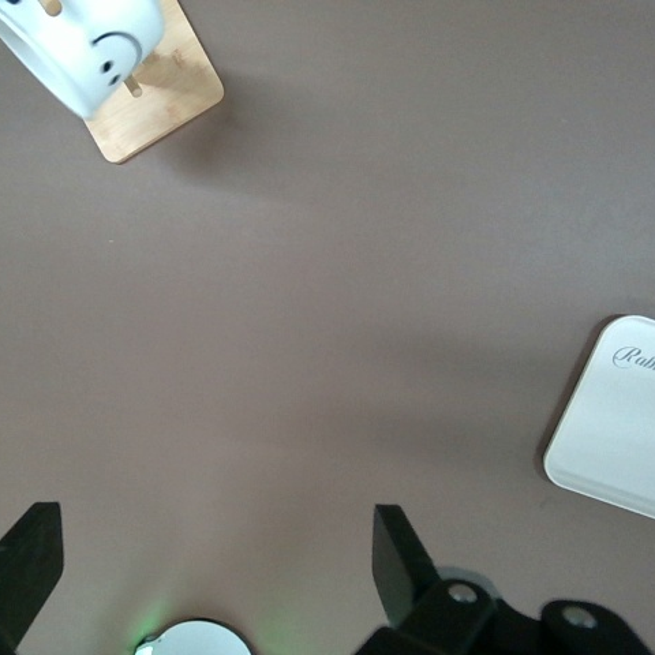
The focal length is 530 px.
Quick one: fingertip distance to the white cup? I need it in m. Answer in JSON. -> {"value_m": 0.310}
